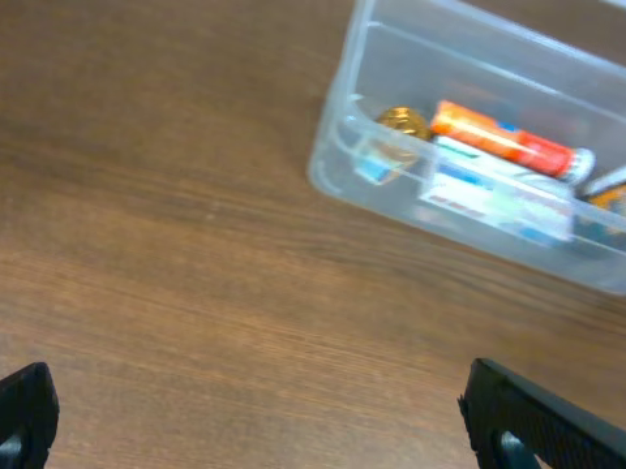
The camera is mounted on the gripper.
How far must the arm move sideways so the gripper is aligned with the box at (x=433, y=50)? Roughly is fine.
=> right 5 in
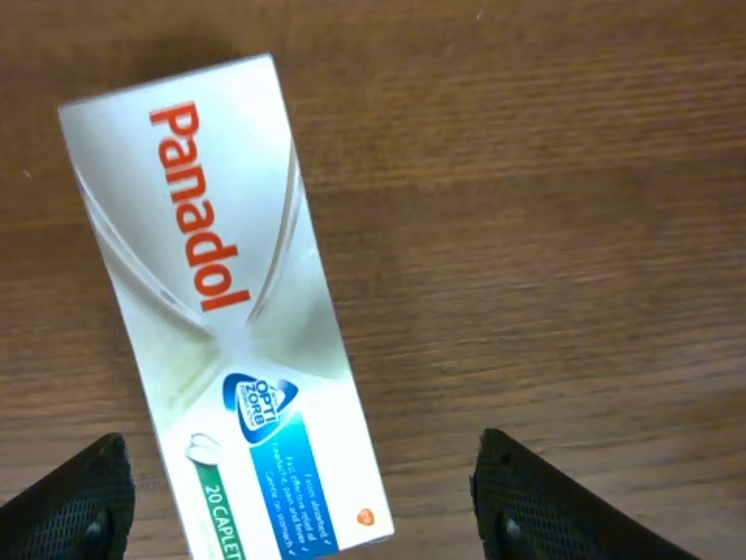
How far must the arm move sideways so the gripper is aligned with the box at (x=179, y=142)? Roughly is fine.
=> left 1 in
